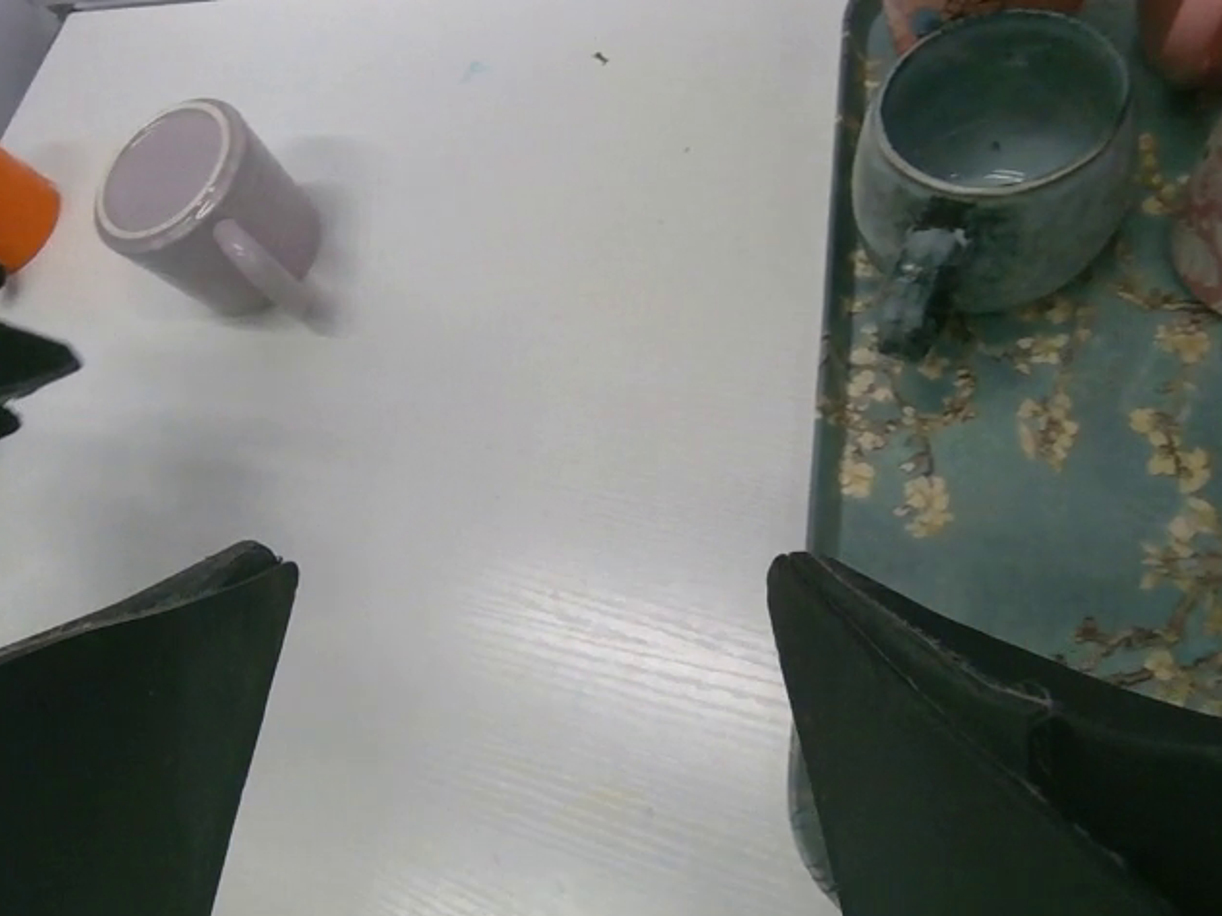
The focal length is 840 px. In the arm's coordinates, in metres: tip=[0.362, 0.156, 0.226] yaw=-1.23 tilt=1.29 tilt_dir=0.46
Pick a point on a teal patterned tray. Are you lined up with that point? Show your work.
Teal patterned tray: at (1093, 479)
Spot straight below the gripper: (727, 700)
Gap right in the image ≈ 0.143 m
Gap up in the image ≈ 0.074 m
Image right, in the arm's axes = (cos(yaw), sin(yaw)) = (cos(-1.23), sin(-1.23)) = (0.334, -0.942)
Image up, in the arm's axes = (-sin(yaw), cos(yaw)) = (0.942, 0.334)
Move = gap right × image right + gap up × image up = 0.143 × (0.334, -0.942) + 0.074 × (0.942, 0.334) = (0.117, -0.110) m
Target = tip + move = (0.362, 0.156) + (0.117, -0.110) = (0.479, 0.046) m
Distance to move = √(0.117² + (-0.110)²) = 0.161 m
Lined up (within 0.02 m)? 0.161 ≥ 0.02, so no
